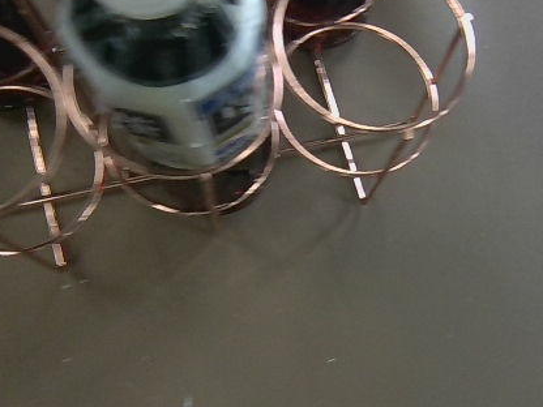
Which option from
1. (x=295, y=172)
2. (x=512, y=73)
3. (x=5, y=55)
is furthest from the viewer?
(x=512, y=73)

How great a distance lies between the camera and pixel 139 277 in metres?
0.354

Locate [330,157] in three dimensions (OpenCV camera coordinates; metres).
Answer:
(0.037, -0.029, 0.377)

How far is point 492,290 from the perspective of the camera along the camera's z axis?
0.358 metres

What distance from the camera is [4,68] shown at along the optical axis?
326 millimetres

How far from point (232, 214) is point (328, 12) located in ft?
0.431

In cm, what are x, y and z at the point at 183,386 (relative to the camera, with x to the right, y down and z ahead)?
(-4.9, 10.3, 33.8)

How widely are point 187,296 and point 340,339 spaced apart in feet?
0.301

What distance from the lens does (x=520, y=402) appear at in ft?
1.117

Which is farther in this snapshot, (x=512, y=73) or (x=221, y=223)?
(x=512, y=73)

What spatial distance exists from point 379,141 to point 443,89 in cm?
5.7

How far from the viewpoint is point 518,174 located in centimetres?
37.9

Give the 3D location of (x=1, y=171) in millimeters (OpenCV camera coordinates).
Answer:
(-157, -18, 368)

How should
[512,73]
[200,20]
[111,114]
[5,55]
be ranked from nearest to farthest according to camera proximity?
1. [200,20]
2. [111,114]
3. [5,55]
4. [512,73]

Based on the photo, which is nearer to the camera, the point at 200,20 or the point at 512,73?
the point at 200,20

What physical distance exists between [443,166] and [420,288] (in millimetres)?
80

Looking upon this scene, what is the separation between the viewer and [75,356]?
0.341 meters

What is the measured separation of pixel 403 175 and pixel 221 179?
0.122 m

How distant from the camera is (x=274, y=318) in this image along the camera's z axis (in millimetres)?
349

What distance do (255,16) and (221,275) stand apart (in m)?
0.189

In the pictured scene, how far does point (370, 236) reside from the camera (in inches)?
14.36

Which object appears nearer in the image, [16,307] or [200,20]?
[200,20]

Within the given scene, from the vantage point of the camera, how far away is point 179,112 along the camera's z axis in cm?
20.3
